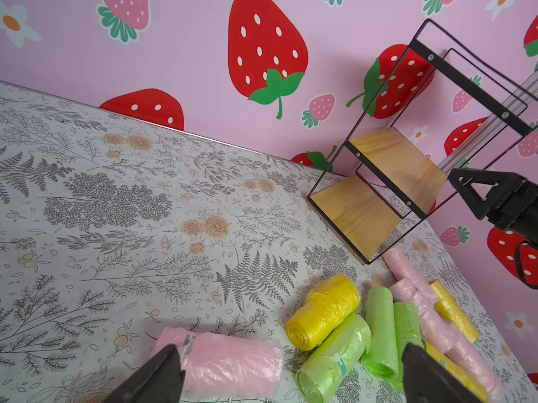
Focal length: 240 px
How far forward along the tool axis does the plain green roll near (331, 362) sit relative to the gripper's fingertips? Use millimetres. Number only.
142

In gripper-forward terms, how far away is the yellow roll near (333, 298) from the tips? Use millimetres. Number only.
228

Tell me whether the plain green roll near (331, 362) sits left of the fingers.
Nope

What's the left-right separation from the fingertips to the yellow roll near (333, 298)? Use millimetres.
right 62

